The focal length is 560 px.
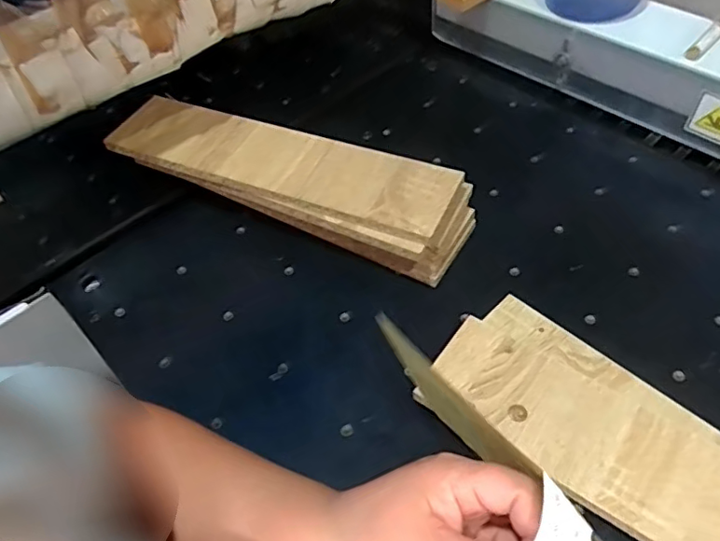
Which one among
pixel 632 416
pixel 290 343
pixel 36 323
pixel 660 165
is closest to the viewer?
pixel 632 416

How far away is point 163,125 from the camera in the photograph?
25.16 inches

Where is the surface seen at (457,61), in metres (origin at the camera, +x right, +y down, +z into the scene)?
(0.136, -0.292, 0.789)

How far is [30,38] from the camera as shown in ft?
1.476

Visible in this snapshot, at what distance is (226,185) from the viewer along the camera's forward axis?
58.3cm

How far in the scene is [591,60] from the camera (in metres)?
0.661

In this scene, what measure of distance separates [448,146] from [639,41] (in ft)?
0.761

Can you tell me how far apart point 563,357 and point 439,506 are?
0.247 metres

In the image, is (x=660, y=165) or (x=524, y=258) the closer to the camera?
(x=524, y=258)

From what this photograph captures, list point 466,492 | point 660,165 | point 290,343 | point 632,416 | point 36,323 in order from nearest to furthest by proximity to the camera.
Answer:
point 466,492 → point 632,416 → point 290,343 → point 36,323 → point 660,165

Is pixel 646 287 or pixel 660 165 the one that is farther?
pixel 660 165

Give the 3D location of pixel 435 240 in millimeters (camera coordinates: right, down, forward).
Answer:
(68, -27, 508)

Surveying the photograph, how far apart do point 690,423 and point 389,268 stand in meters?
0.289

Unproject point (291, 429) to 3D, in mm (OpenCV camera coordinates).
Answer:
(-57, 132, 470)

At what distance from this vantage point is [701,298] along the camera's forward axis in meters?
0.522

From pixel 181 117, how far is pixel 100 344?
0.881 feet

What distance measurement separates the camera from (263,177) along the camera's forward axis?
565mm

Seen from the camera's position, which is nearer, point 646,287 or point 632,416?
point 632,416

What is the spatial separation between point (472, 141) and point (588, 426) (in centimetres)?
38.8

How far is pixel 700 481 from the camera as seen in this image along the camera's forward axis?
39.6cm

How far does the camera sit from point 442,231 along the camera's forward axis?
524 mm

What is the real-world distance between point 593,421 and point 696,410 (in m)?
0.096

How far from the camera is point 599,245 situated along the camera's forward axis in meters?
0.570
